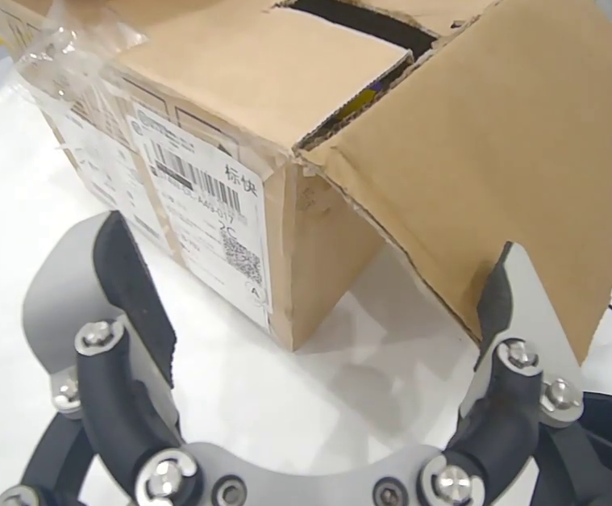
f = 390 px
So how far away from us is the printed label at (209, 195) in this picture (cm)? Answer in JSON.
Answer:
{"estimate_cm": 17.1}
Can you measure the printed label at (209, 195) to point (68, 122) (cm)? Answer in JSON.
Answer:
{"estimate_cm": 13.4}
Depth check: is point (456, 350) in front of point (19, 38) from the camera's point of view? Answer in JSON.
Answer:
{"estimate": false}
